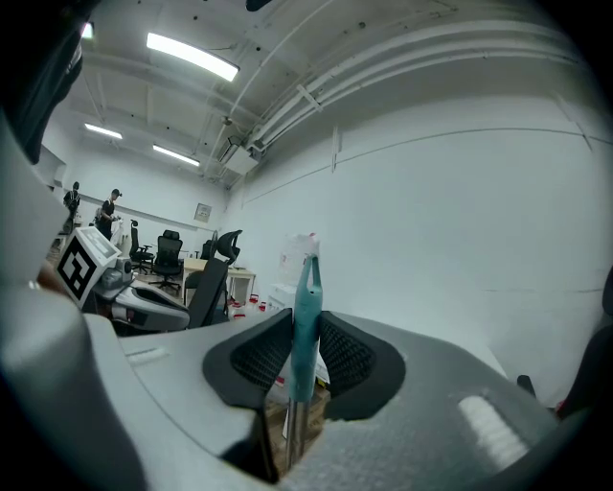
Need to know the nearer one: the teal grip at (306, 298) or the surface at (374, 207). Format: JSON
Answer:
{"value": "teal grip at (306, 298)"}
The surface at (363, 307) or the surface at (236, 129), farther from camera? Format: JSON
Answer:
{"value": "surface at (236, 129)"}
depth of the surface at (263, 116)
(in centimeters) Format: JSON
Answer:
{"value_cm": 183}
